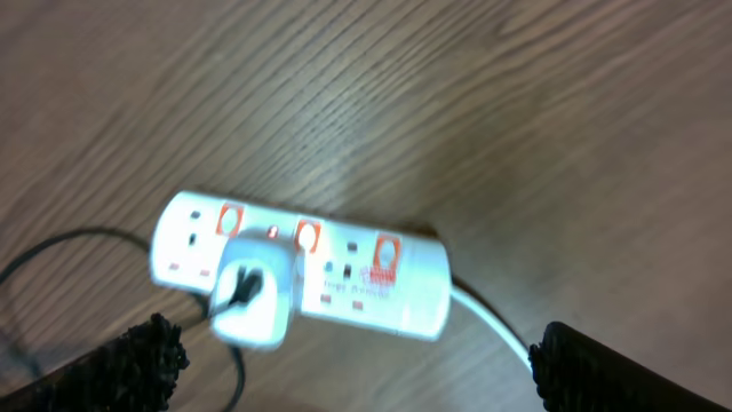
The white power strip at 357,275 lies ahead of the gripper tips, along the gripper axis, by 14 cm.
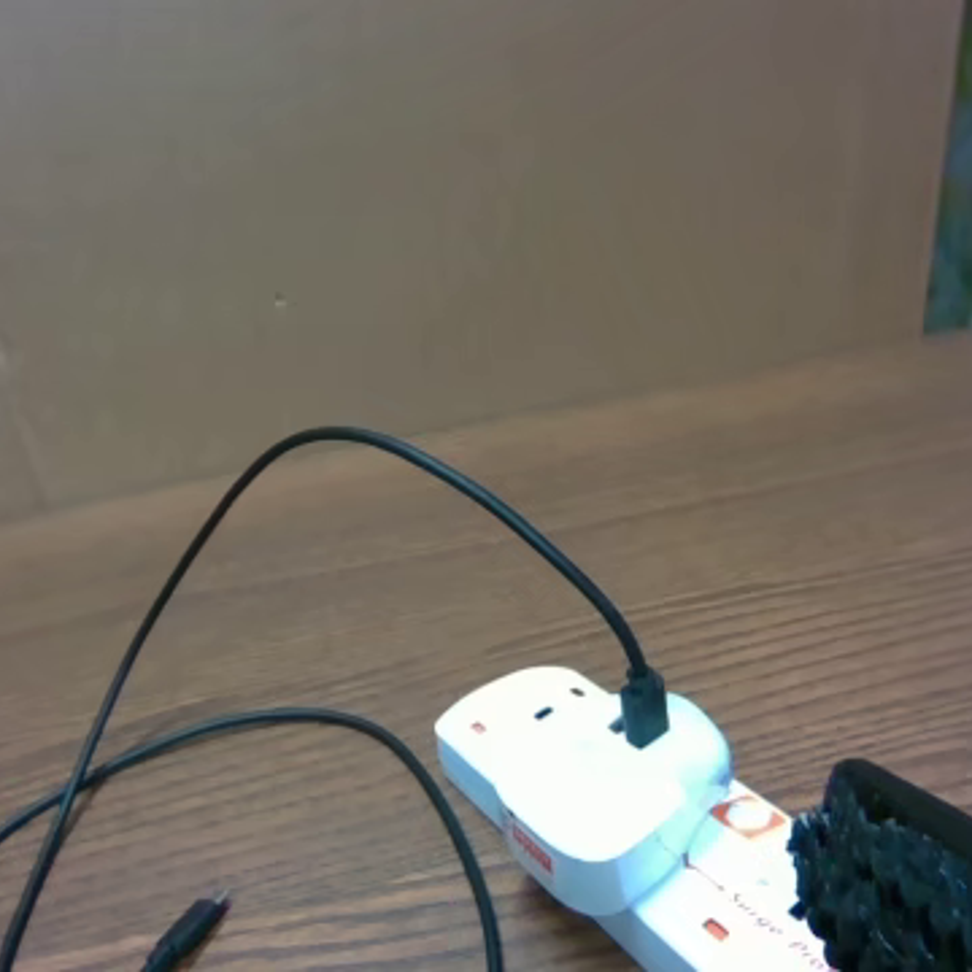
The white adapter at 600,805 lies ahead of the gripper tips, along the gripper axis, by 12 cm.
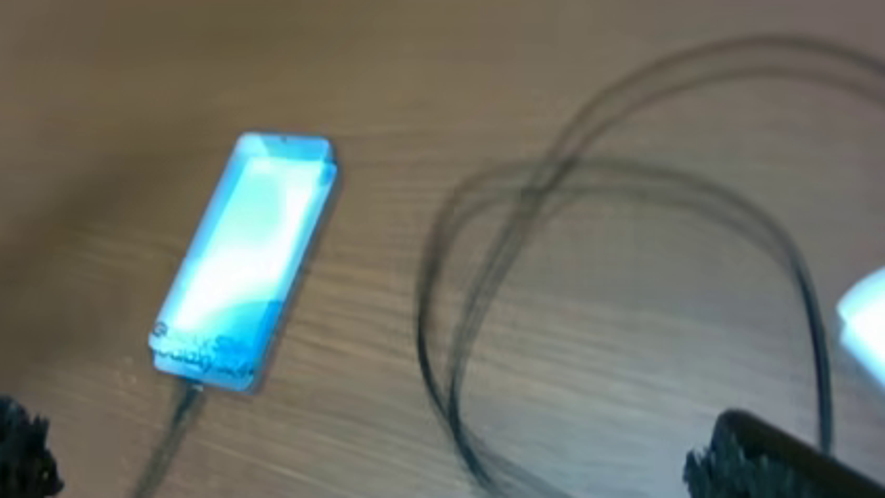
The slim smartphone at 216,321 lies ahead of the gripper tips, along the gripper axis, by 26 cm.
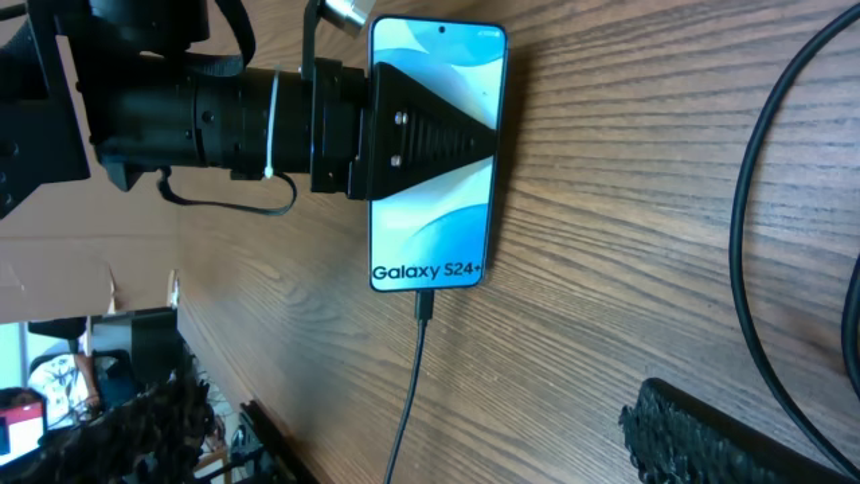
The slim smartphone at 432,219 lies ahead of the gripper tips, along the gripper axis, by 18 cm.
